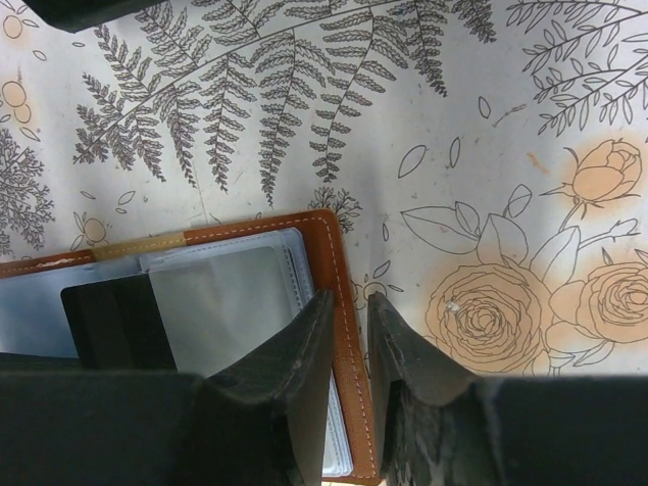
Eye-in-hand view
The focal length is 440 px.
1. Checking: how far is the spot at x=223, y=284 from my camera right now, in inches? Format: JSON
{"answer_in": 6.3}
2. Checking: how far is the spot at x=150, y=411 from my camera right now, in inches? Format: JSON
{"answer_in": 1.3}
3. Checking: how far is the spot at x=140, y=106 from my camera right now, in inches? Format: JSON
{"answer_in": 6.4}
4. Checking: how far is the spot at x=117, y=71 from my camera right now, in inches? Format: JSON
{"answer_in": 6.4}
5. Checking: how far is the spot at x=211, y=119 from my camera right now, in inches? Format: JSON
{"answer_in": 6.1}
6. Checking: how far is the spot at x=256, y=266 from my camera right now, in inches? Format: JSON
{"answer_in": 6.2}
